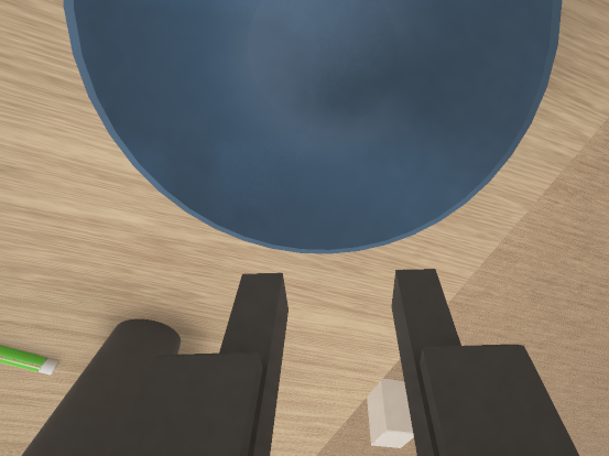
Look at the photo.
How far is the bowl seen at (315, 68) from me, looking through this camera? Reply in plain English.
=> The depth is 16.4 cm.
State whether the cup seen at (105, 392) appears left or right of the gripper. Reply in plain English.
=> Left, I think.
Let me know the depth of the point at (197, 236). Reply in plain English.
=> It's 23.0 cm away.
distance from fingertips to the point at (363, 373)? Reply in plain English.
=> approx 29.8 cm
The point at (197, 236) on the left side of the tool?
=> Yes.
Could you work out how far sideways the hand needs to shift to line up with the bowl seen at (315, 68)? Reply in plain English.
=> About 1.0 cm left, I think.
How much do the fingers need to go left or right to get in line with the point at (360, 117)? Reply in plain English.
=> 1.3 cm right or so.
